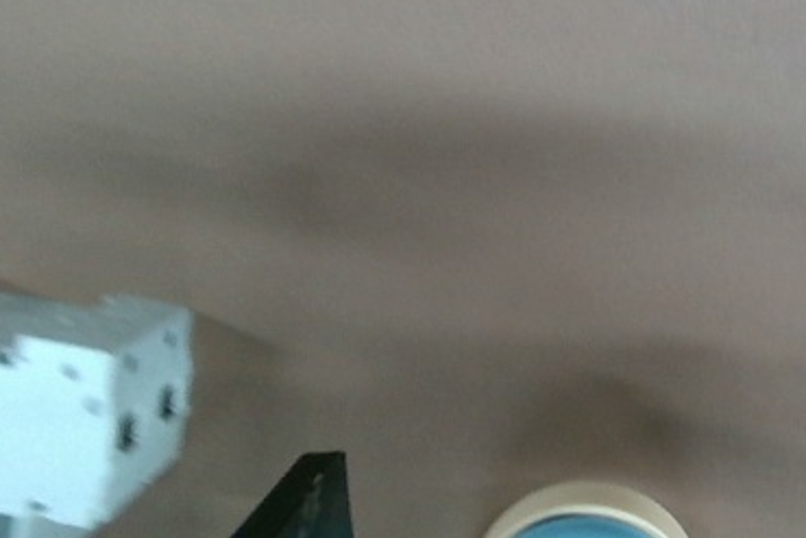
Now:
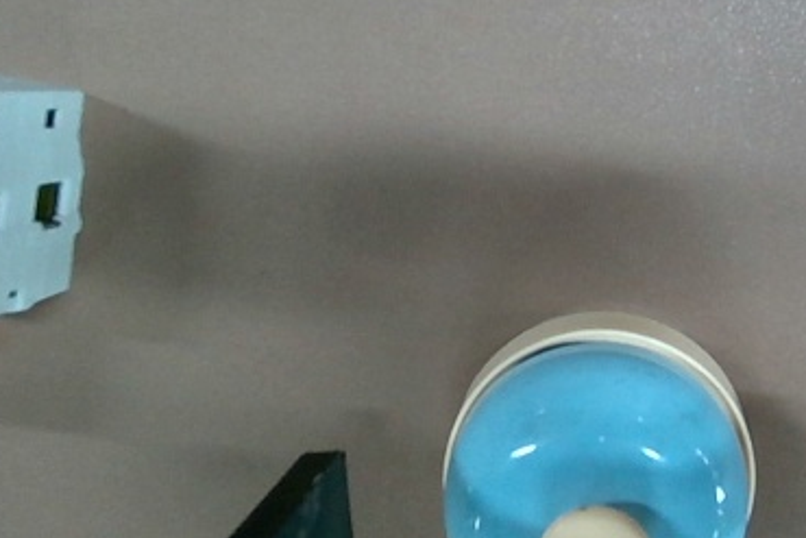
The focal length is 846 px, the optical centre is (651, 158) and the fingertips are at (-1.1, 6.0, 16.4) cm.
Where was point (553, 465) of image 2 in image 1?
out of view
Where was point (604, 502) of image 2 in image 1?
out of view
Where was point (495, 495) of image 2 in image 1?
out of view
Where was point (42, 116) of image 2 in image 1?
[164, 338]
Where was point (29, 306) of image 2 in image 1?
[150, 477]
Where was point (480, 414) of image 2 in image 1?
out of view
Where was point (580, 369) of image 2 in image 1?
out of view
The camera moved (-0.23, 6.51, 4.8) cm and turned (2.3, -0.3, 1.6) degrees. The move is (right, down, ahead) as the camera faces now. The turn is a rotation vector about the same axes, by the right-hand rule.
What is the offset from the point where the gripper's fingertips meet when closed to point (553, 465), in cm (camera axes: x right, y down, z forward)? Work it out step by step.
Same point in image 1: out of view, so can't triangulate
Depth ≈ 14.6 cm
Right of the camera = (x − centre x) × depth / focal length = (553 − 651) × 14.6 / 846 = -1.7 cm
Down from the camera = (y − centre y) × depth / focal length = (465 − 158) × 14.6 / 846 = 5.3 cm
Offset = (right, down, depth) − fingertips = (-1.7, 5.3, 14.6) − (-1.1, 6.0, 16.4) = (-0.6, -0.7, -1.8) cm
Would the fingertips close on that exact spot? yes
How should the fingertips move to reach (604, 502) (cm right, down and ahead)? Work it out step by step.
Same point in image 1: out of view, so can't triangulate
Depth ≈ 14.4 cm
Right of the camera = (x − centre x) × depth / focal length = (604 − 651) × 14.4 / 846 = -0.8 cm
Down from the camera = (y − centre y) × depth / focal length = (502 − 158) × 14.4 / 846 = 5.9 cm
Offset = (right, down, depth) − fingertips = (-0.8, 5.9, 14.4) − (-1.1, 6.0, 16.4) = (0.3, -0.1, -2.0) cm
Would the fingertips close on that exact spot? yes
